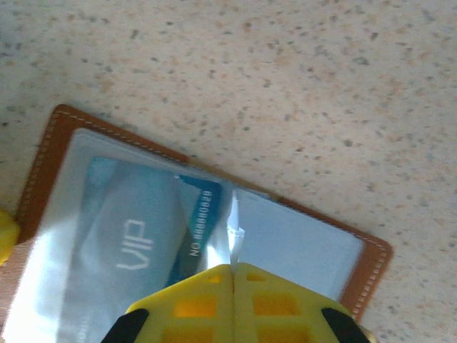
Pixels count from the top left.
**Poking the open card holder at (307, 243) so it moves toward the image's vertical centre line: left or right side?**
Right.

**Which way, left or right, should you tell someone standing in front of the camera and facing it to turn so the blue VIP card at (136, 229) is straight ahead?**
Right.

